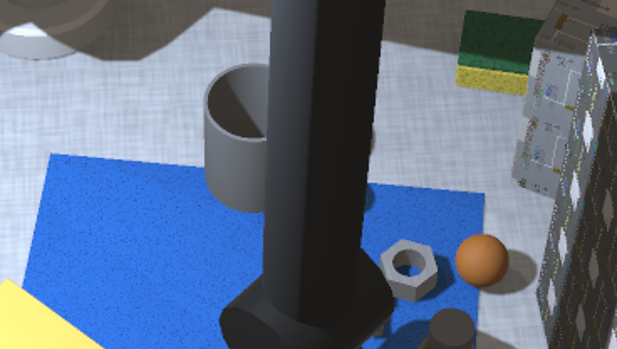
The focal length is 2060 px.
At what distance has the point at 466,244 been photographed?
1.51 m

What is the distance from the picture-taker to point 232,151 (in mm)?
1516

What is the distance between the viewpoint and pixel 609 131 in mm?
1271

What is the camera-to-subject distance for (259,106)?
5.192 feet

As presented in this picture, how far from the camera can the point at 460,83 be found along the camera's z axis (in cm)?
164.8

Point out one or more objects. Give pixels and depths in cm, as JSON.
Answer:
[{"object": "ball", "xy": [482, 260], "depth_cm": 150.5}, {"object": "sponge", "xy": [497, 51], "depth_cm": 163.6}, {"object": "nut", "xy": [414, 259], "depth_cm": 153.7}]

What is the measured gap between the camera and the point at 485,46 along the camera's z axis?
1638mm
